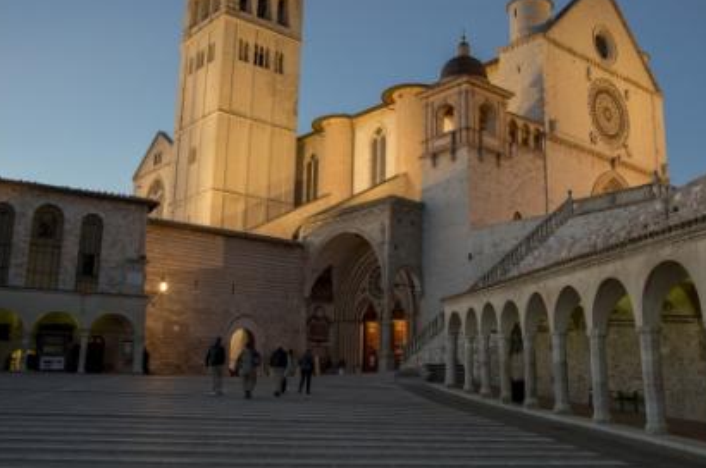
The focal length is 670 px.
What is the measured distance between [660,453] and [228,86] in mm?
40851

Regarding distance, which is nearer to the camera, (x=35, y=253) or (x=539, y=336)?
(x=539, y=336)

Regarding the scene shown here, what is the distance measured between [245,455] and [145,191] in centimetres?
4981

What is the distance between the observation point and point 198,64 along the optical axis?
1913 inches

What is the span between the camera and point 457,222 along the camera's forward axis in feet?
96.9

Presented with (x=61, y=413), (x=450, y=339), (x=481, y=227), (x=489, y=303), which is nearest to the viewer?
(x=61, y=413)

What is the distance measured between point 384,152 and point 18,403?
99.3 feet

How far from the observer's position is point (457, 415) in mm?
13642

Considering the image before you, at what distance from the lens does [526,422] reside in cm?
1309

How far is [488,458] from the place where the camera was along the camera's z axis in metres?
8.39

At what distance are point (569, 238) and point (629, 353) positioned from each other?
445 centimetres

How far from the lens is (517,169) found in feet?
103

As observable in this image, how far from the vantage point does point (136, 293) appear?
2661 cm

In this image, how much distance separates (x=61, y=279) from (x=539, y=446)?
68.5 feet

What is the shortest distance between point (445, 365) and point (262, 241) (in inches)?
480

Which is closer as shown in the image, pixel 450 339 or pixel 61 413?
pixel 61 413

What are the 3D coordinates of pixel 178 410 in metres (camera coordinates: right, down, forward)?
(-3.13, 3.17, 12.24)

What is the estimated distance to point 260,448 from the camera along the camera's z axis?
330 inches

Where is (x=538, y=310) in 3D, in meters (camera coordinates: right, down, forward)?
(4.72, 1.95, 16.81)

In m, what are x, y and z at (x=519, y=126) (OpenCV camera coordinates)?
(7.99, -5.18, 31.62)

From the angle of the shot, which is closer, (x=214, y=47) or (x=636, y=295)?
(x=636, y=295)

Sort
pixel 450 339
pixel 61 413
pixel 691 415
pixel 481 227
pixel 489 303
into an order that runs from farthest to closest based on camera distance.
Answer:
pixel 481 227, pixel 450 339, pixel 489 303, pixel 691 415, pixel 61 413

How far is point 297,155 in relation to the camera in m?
49.4
